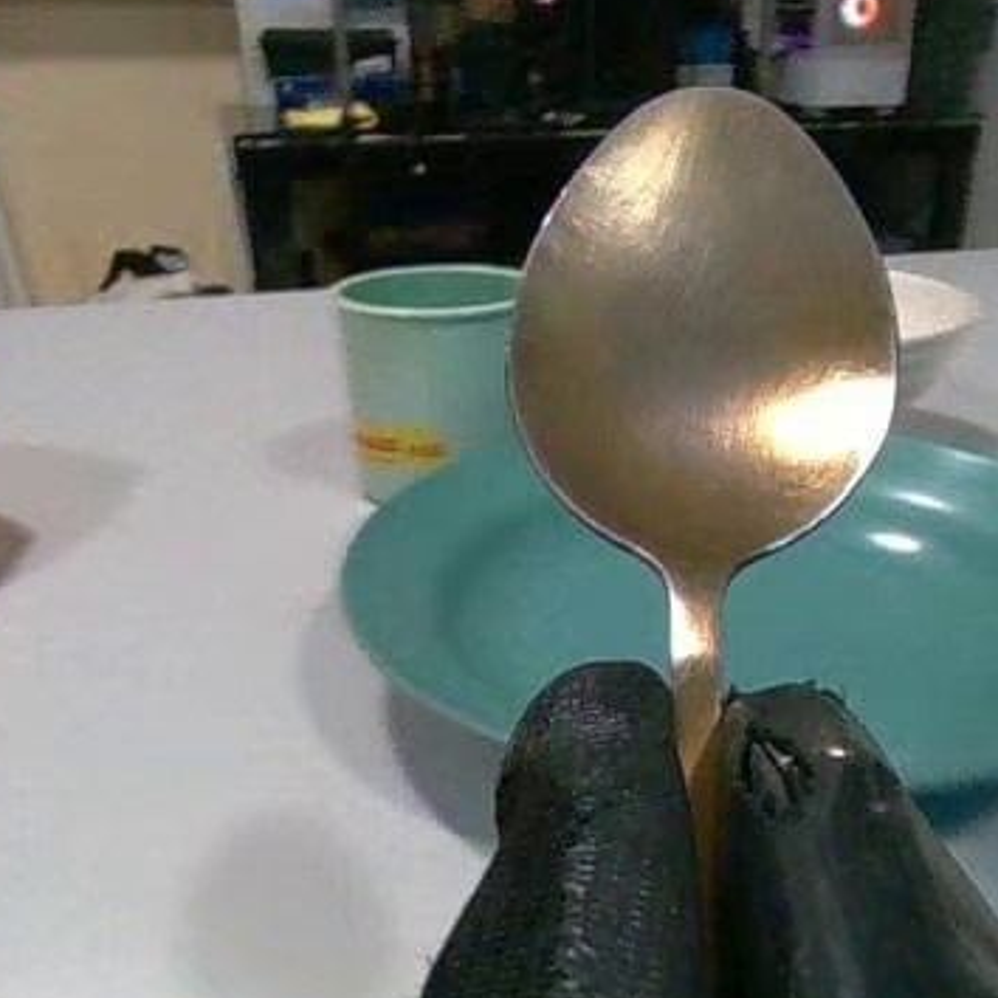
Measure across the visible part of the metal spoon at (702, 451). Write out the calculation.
Real size ≈ 3.8 cm
Edge pixels: (509, 365), (836, 512)
Size in the image = sqrt((836 - 509)^2 + (512 - 365)^2) = 359 px
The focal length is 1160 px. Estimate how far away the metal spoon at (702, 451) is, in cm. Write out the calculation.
Depth = focal length * real size / size in the image = 1160 * 3.8 / 359 = 12.3 cm
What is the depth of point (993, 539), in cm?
36.8
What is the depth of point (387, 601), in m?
0.318
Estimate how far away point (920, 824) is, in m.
0.073
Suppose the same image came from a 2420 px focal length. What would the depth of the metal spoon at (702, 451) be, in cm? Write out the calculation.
Depth = focal length * real size / size in the image = 2420 * 3.8 / 359 = 25.6 cm
